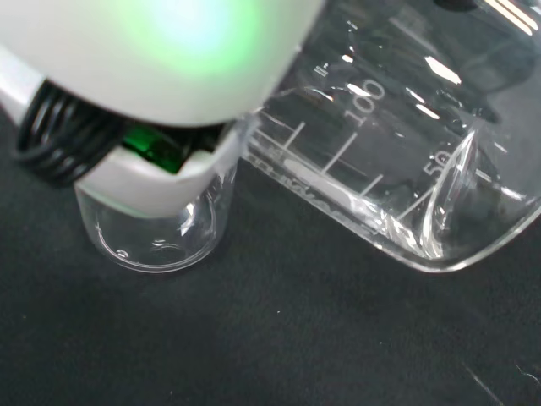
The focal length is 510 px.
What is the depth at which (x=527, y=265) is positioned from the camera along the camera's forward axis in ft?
0.83

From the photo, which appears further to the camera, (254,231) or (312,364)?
(254,231)

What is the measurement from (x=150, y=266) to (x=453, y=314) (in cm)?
13.4

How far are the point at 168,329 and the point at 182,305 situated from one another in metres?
0.01

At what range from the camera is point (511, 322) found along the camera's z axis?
0.764 feet

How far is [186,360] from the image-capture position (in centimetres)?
20.0

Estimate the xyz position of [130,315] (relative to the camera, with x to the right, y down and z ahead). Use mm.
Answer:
(-57, 45, 206)

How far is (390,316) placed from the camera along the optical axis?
0.737ft

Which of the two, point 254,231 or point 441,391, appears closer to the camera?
point 441,391

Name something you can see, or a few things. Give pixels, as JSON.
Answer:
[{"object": "clear glass beaker", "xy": [397, 161]}]

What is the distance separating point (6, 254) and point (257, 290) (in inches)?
4.08

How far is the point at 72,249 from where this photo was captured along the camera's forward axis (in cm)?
21.8

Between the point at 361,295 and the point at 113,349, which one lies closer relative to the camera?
the point at 113,349

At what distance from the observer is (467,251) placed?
0.775 feet

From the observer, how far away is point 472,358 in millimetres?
220

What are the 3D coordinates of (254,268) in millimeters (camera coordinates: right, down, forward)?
(-8, 29, 227)

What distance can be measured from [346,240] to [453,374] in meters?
0.07

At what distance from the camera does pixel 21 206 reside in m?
0.23
